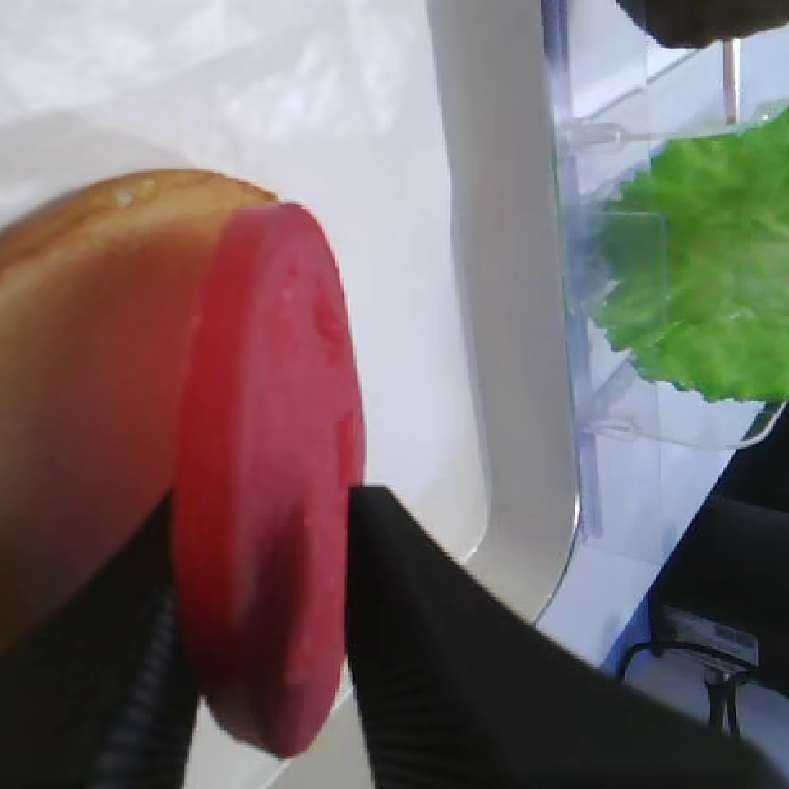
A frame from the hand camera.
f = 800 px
distance gripper fingertips→the red disc?
A: 2.0 inches
B: 0.9 inches
C: 1.4 inches
-> C
